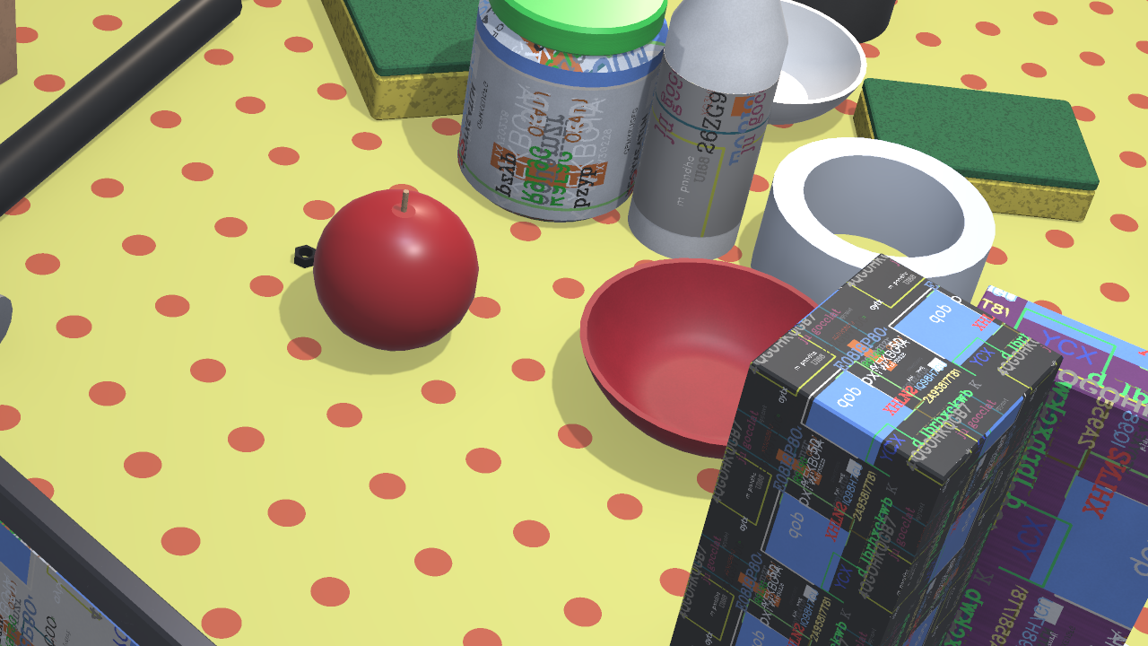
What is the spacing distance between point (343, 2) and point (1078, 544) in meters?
0.50

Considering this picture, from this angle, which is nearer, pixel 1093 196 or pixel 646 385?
pixel 646 385

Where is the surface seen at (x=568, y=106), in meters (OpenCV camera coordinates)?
(-0.003, -0.098, 0.903)

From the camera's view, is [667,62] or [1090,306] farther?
[1090,306]

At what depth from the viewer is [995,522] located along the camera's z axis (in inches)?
27.67

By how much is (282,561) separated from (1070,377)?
305mm

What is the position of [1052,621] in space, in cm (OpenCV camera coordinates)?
(17.1, 10.6, 71.5)

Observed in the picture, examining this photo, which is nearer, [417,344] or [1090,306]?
[417,344]

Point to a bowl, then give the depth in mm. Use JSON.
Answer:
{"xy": [684, 344], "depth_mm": 894}

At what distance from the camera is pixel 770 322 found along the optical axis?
894mm

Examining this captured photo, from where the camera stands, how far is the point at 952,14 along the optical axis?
116.1 cm

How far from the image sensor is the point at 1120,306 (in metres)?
0.97

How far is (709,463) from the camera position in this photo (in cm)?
84.6

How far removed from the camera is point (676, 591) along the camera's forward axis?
0.79 metres

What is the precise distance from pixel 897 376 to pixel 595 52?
0.32m

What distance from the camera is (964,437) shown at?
23.44 inches

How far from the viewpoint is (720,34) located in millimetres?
872

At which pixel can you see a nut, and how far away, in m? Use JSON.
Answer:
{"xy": [303, 253], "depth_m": 0.905}

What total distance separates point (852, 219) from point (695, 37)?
15.0cm
